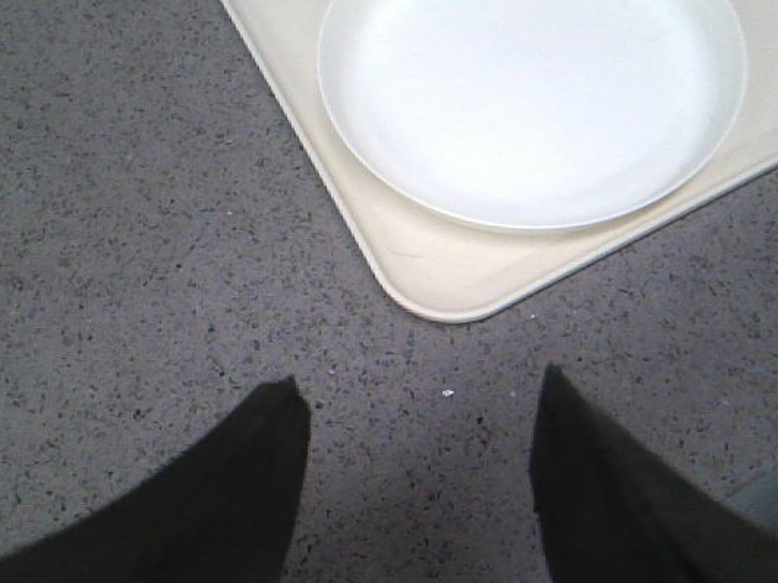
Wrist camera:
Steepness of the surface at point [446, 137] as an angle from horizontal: 0°
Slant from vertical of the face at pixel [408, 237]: 89°
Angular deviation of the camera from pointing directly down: 25°
